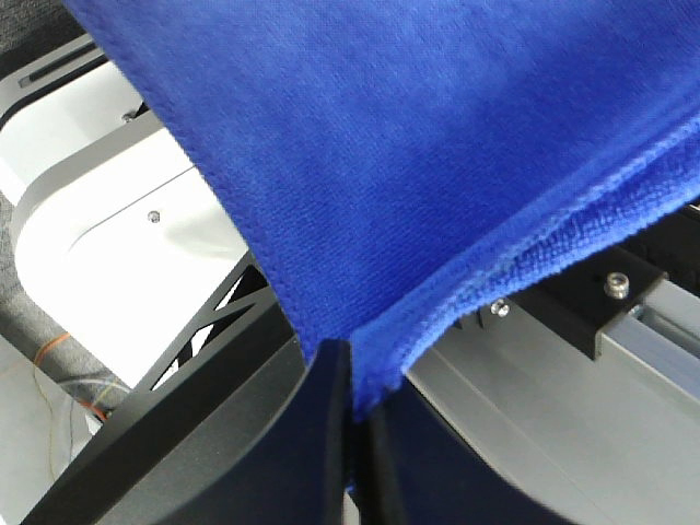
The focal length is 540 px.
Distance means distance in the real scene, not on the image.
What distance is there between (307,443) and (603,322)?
7.49 inches

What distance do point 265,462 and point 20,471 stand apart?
34.96 inches

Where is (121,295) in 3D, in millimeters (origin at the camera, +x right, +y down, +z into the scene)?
(-175, 44, 420)

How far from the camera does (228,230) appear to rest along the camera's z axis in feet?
1.435

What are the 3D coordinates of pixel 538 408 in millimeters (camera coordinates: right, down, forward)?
(110, 98, 312)

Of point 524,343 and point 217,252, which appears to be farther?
point 217,252

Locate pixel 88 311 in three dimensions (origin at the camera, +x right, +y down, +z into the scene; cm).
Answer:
(-19.8, 5.5, 41.5)

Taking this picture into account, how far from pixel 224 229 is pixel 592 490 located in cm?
30.6

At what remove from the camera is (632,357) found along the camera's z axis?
0.726 ft

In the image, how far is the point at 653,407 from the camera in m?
0.236

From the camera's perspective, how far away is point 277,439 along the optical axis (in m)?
0.079

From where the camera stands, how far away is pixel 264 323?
0.992 feet

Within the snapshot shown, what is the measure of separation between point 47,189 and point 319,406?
0.365 meters

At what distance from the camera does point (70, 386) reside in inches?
42.39

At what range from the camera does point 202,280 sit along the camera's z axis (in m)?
0.449

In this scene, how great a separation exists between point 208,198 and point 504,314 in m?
0.241

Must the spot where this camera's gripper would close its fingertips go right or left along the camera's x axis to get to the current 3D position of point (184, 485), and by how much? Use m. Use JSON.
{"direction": "left", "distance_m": 0.077}

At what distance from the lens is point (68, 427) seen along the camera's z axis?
3.145 ft

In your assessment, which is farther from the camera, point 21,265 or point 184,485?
point 21,265

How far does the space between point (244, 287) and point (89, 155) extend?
0.150m

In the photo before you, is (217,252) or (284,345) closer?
(284,345)

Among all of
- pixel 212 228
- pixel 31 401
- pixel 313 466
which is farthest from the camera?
pixel 31 401

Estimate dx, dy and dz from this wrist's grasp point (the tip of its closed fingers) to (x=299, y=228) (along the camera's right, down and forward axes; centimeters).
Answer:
(-1.3, -3.5, 2.7)

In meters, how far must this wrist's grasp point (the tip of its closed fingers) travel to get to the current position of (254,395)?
0.173

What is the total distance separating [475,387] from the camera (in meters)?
0.331

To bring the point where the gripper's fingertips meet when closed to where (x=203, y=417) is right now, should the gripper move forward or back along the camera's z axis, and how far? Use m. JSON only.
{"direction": "forward", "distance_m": 0.140}

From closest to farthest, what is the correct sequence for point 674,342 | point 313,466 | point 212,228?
point 313,466 → point 674,342 → point 212,228
